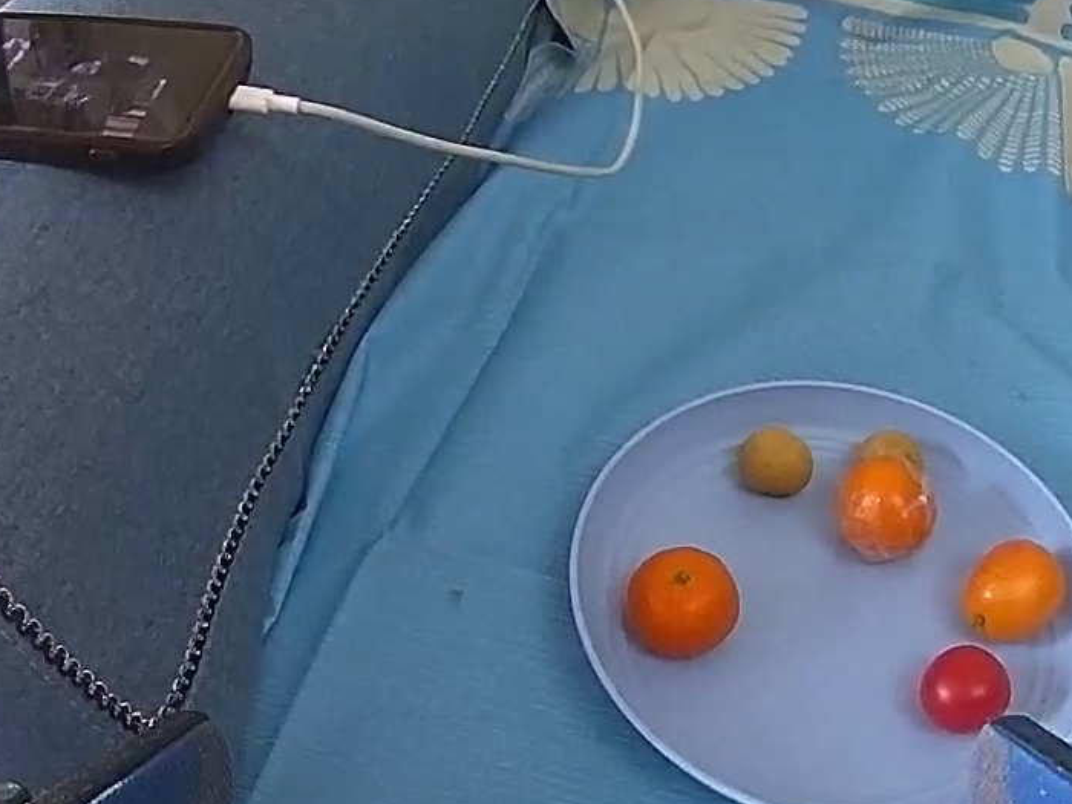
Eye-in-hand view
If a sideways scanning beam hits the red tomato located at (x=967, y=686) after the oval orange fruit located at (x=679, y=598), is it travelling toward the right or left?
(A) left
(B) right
B
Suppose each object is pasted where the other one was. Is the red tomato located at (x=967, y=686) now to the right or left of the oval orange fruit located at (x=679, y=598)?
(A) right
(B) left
B
